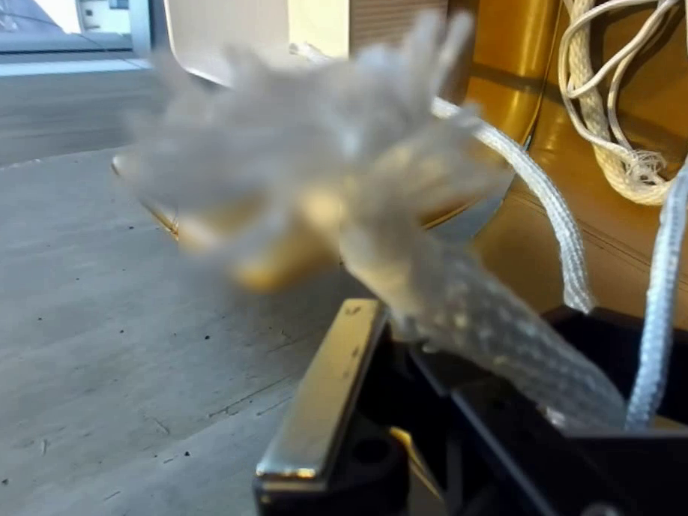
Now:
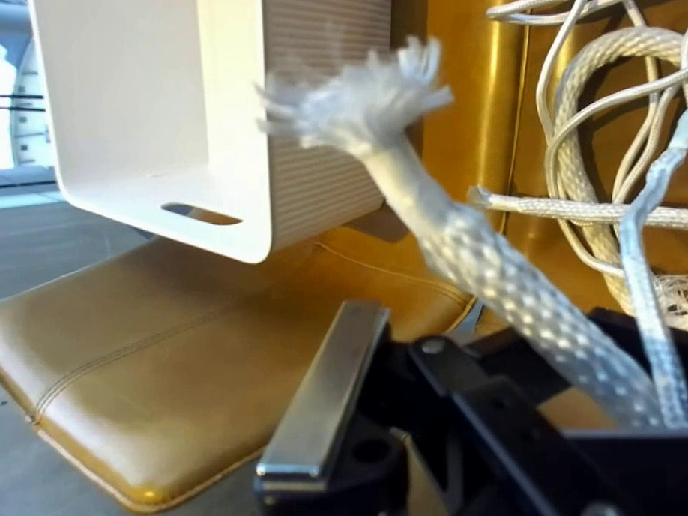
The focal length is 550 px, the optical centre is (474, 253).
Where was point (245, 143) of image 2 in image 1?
[321, 24]
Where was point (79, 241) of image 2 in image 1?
[155, 108]
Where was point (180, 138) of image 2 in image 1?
[265, 16]
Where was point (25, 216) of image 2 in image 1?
[105, 81]
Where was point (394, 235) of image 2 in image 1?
hidden
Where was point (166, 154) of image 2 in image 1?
[254, 30]
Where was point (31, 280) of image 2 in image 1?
[117, 141]
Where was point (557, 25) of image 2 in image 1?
out of view
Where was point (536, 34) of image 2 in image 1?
out of view
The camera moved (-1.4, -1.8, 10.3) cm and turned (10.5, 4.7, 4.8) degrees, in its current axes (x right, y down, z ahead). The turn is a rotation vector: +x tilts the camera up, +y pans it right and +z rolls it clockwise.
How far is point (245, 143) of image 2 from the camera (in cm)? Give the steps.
Same point in image 1: (321, 24)
Lens distortion: small
Without the rotation = (321, 24) rotated by (-10.5, -4.7, -4.8) degrees = (267, 145)
Parallax in x = 267 - 245 = 22 px
Pixels from centre = 267 - 474 = -207 px
Depth = (focal length × move right - pixels from centre × move ahead) / parallax = (550 × (-1.4) - (-207) × 10.3) / 22 = (-770 - (-2132.1)) / 22 = 1362.1 / 22 = 61.9 cm
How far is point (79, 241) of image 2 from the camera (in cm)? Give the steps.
Same point in image 1: (155, 108)
Lens distortion: small
Without the rotation = (155, 108) rotated by (-10.5, -4.7, -4.8) degrees = (94, 237)
Parallax in x = 94 - 79 = 15 px
Pixels from centre = 94 - 474 = -380 px
Depth = (focal length × move right - pixels from centre × move ahead) / parallax = (550 × (-1.4) - (-380) × 10.3) / 15 = (-770 - (-3914)) / 15 = 3144 / 15 = 209.6 cm
